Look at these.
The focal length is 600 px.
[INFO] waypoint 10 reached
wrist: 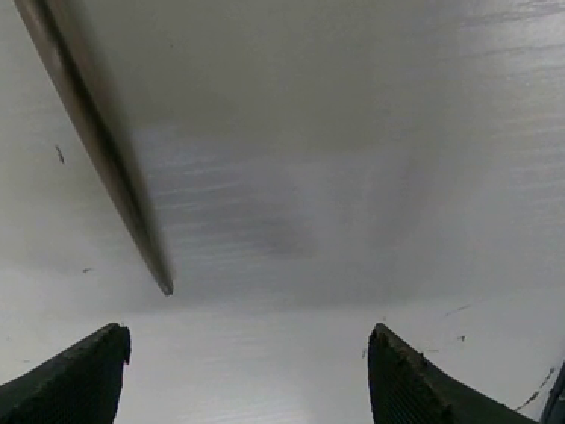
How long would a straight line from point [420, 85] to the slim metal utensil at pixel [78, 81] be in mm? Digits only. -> 72
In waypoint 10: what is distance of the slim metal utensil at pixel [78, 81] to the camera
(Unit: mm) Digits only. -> 122
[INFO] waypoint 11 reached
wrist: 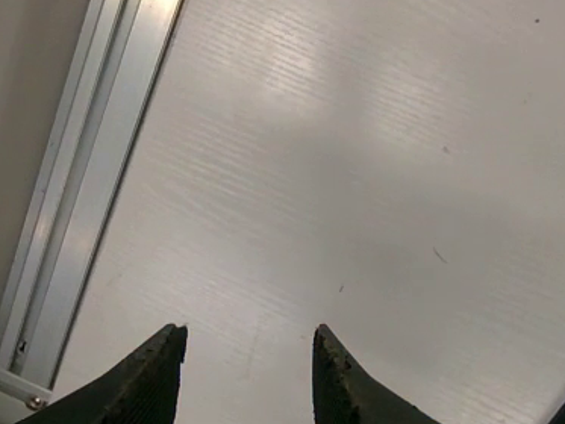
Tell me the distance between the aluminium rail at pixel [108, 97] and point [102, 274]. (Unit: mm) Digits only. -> 101
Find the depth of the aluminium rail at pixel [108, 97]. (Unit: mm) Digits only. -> 328
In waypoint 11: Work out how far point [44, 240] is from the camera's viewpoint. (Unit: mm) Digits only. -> 356
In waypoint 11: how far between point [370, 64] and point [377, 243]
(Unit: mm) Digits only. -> 92
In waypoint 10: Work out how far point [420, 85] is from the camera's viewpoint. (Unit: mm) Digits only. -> 131
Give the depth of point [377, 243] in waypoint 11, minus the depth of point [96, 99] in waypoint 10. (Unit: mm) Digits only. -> 197
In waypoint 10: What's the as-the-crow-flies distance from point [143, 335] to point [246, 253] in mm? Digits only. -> 46
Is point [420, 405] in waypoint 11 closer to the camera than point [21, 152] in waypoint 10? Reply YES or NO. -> NO
